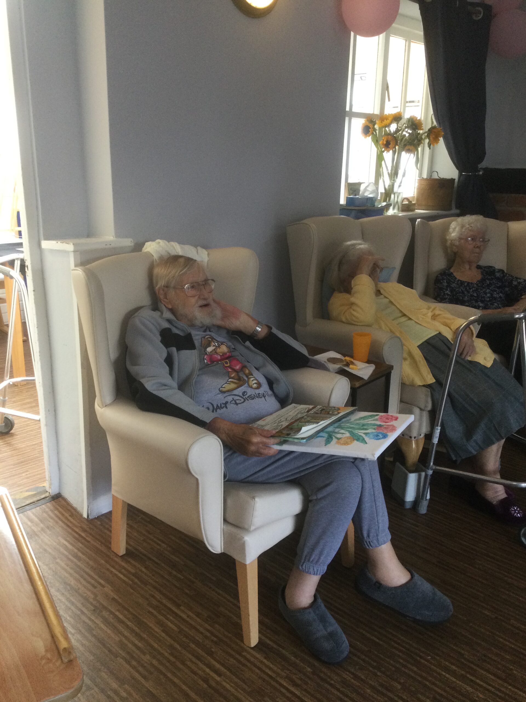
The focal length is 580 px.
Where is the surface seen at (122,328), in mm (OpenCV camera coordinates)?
(-436, -70, 1786)

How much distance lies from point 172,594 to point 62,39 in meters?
1.79

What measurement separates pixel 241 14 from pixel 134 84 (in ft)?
2.01

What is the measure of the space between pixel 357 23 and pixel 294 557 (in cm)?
230

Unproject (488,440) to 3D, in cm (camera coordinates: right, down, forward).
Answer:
(85, 34, 218)

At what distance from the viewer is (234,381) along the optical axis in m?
1.82

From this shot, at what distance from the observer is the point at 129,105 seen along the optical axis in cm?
194

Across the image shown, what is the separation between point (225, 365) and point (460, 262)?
1.68 meters

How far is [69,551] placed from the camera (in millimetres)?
1928

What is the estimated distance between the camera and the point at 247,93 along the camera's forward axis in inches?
92.2

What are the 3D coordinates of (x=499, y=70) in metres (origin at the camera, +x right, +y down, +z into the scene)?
(1.65, -1.96, 4.03)

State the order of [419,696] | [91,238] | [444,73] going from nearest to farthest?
1. [419,696]
2. [91,238]
3. [444,73]

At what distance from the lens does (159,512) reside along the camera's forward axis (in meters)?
1.64

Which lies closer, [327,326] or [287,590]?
[287,590]

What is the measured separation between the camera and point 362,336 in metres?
2.16

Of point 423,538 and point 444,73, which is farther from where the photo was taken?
point 444,73

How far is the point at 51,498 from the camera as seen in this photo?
2.23 metres

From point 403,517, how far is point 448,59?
2.77 metres

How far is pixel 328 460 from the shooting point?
1.62 meters

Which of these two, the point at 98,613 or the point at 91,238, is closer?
the point at 98,613

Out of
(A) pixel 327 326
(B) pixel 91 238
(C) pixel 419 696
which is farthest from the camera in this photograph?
(A) pixel 327 326

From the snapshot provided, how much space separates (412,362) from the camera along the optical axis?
2.32 m

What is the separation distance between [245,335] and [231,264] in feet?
0.96
